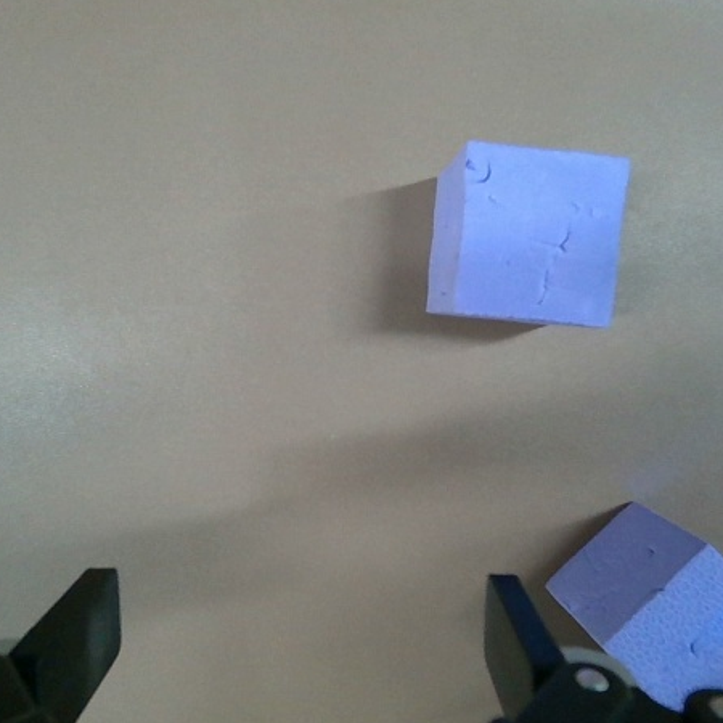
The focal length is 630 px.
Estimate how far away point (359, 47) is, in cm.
27.3
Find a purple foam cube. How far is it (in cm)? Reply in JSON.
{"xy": [649, 588], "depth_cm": 24.0}
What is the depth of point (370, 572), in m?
0.291
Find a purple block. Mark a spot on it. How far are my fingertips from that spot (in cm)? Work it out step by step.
Where the fingertips would meet: pixel (303, 605), depth ≈ 16.4 cm
Purple block: pixel (527, 219), depth ≈ 22.4 cm
Forward = object depth − fingertip depth = 22.4 − 16.4 = 6.0 cm
Right of the fingertips ≈ 7.7 cm
Down from the fingertips ≈ -11.6 cm
Distance = √(forward² + right² + down²) = √(6.0² + 7.7² + (-11.6)²) = 15.2 cm
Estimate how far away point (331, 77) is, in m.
0.274
